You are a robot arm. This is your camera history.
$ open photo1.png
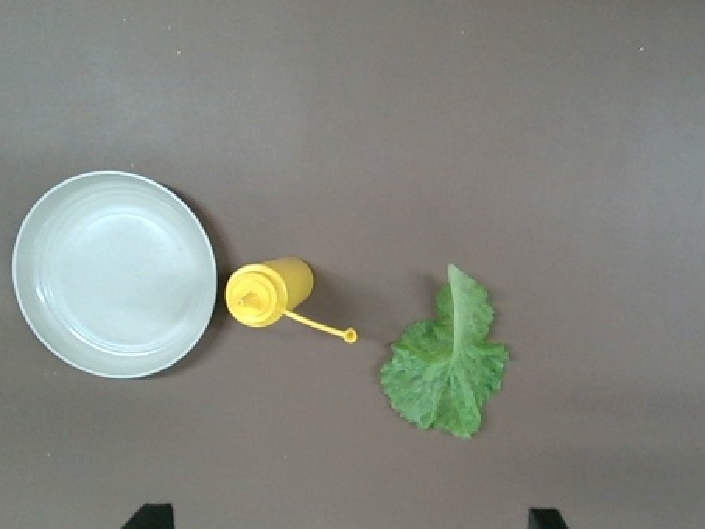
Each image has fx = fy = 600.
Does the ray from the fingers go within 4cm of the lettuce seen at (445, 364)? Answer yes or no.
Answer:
no
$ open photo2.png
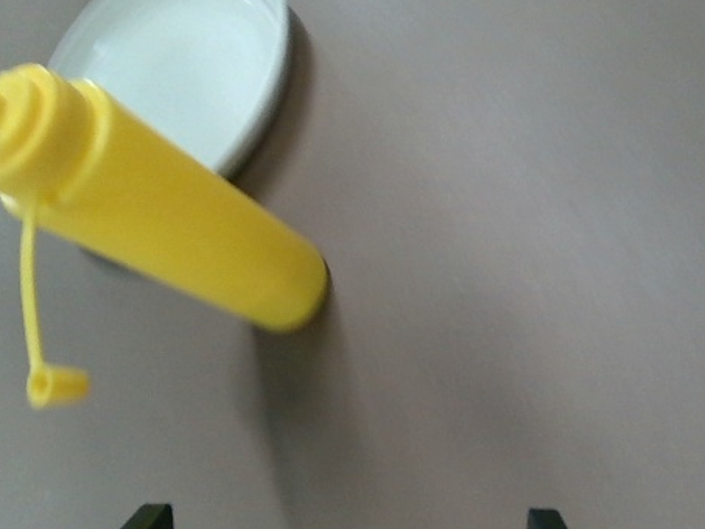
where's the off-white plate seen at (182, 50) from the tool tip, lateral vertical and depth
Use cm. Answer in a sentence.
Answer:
Getting the fingertips onto the off-white plate seen at (182, 50) requires moving 11.9cm left, 19.1cm up and 23.2cm forward.
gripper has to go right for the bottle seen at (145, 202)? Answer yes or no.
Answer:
no
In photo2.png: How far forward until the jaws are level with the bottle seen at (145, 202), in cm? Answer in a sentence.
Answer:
The approach-axis offset between the TCP and the bottle seen at (145, 202) is 5.6cm.
